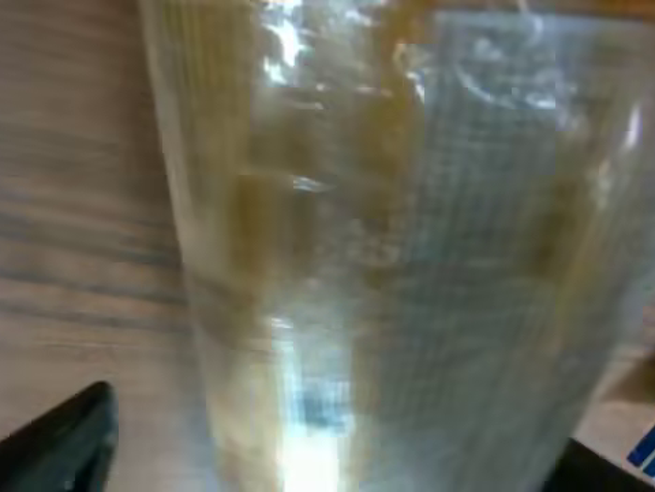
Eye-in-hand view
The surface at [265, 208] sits 11 centimetres from the camera.
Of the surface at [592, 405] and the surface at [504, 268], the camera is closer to the surface at [504, 268].
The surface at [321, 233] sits 11 centimetres from the camera.
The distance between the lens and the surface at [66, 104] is 9 centimetres.
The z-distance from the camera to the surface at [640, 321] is 18 centimetres.
